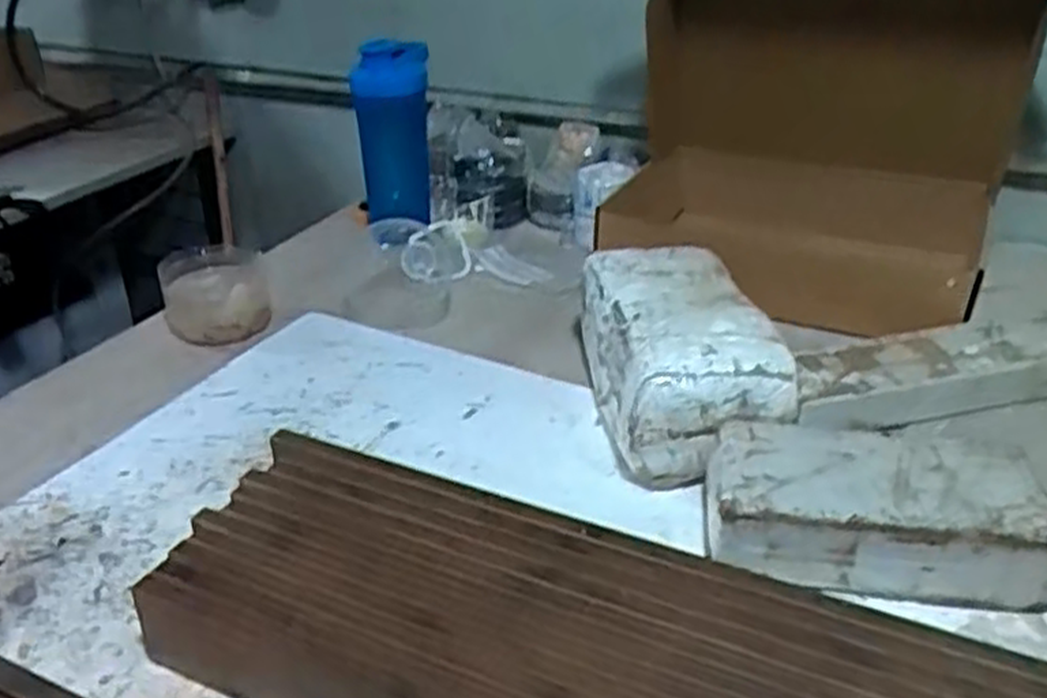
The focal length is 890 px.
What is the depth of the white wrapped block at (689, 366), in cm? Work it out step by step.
Edges: (687, 246), (687, 484)
Real size ~ 19.6 cm
Size in pixels = 484 - 246 = 238 px
Distance = focal length * real size / size in pixels = 890 * 19.6 / 238 = 73.3 cm
